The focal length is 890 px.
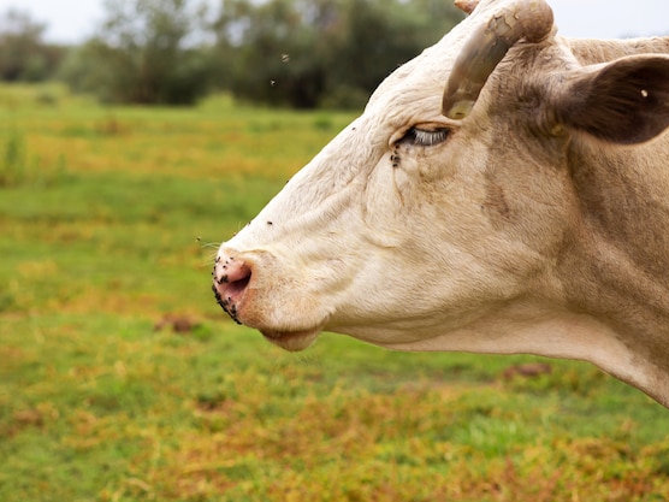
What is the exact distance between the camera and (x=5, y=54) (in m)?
65.1

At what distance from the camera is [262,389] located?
5762 mm

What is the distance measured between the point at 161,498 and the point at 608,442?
2.43m

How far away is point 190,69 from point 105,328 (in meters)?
33.2

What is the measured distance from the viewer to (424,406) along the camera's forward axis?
548 cm

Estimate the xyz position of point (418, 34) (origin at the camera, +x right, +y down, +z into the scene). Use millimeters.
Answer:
(1739, -4507, 18456)

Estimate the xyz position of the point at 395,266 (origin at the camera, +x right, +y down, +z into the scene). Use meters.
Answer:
(0.17, 0.04, 2.54)

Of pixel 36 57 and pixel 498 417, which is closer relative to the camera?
pixel 498 417

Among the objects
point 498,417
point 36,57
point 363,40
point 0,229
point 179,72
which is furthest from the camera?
point 36,57

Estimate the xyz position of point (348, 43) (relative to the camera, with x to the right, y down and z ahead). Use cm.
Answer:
(40, -600, 2568)

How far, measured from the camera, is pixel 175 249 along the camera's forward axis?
33.0 ft

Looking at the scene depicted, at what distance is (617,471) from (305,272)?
276 cm

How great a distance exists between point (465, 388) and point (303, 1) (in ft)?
92.0

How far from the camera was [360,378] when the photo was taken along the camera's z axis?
20.1 ft

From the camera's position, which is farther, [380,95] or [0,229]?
[0,229]

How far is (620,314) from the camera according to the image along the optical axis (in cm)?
254

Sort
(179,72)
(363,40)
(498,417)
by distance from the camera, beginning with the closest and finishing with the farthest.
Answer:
1. (498,417)
2. (363,40)
3. (179,72)

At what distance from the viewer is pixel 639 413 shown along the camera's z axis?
5.45 m

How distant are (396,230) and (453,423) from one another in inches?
118

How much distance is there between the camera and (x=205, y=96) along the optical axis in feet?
131

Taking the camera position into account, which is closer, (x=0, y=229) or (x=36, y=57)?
(x=0, y=229)

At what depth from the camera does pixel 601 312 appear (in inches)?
101

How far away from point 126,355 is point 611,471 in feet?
11.3
